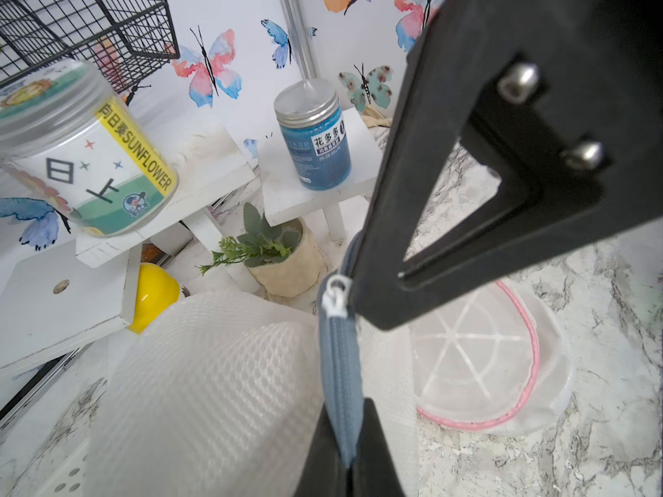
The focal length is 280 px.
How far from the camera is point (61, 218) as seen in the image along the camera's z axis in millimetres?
449

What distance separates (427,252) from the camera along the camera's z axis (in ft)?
0.258

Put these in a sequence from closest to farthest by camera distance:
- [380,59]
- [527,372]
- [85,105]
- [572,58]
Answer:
1. [572,58]
2. [85,105]
3. [527,372]
4. [380,59]

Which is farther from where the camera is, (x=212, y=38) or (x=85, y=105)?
(x=212, y=38)

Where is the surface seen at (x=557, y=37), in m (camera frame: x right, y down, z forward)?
(0.033, -0.029, 0.040)

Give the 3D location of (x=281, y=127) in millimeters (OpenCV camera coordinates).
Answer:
(-47, -109, 275)

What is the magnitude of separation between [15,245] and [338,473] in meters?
0.577

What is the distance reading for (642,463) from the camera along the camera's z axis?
0.807ft

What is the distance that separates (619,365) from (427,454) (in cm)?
23.4

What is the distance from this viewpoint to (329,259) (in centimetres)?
44.2

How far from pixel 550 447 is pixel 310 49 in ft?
2.597

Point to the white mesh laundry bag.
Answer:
(209, 387)

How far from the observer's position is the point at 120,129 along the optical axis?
0.203 meters

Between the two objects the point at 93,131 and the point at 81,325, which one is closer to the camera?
the point at 93,131

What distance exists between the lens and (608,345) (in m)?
0.305

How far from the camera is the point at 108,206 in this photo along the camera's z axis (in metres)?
0.210

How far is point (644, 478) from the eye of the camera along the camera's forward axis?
9.46 inches

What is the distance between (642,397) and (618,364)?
0.033m
